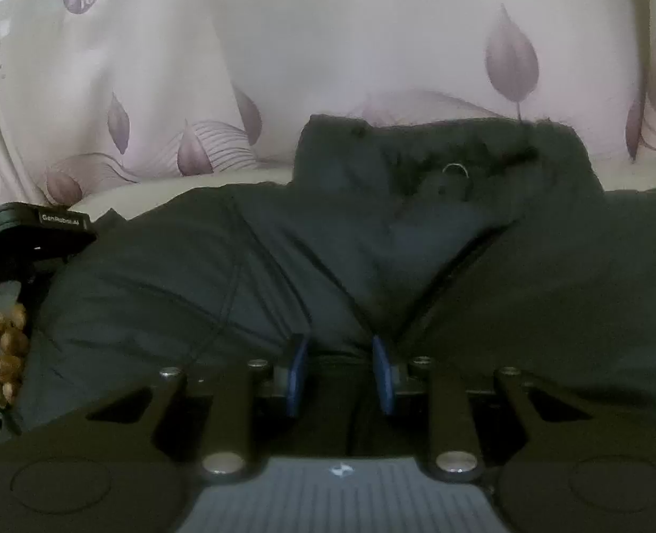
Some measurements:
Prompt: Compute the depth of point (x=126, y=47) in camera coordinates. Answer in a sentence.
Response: Point (x=126, y=47) lies at roughly 416 mm from the camera.

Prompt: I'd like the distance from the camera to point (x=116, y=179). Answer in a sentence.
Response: From the viewpoint of this photo, point (x=116, y=179) is 562 mm away.

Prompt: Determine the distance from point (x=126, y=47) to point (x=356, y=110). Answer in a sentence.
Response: The distance of point (x=126, y=47) from point (x=356, y=110) is about 325 mm.

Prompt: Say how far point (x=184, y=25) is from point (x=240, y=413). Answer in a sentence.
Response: Measured point to point, point (x=184, y=25) and point (x=240, y=413) are 463 mm apart.

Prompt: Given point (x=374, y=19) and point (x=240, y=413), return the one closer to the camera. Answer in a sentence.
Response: Of point (x=240, y=413) and point (x=374, y=19), the one nearer the lens is point (x=240, y=413).

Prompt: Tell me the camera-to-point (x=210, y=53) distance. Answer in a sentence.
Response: The depth of point (x=210, y=53) is 395 mm.

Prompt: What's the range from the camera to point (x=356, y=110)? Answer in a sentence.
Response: Seen from the camera, point (x=356, y=110) lies at a depth of 382 mm.

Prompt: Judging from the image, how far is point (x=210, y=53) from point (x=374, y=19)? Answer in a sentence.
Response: The actual distance between point (x=210, y=53) and point (x=374, y=19) is close to 197 mm.

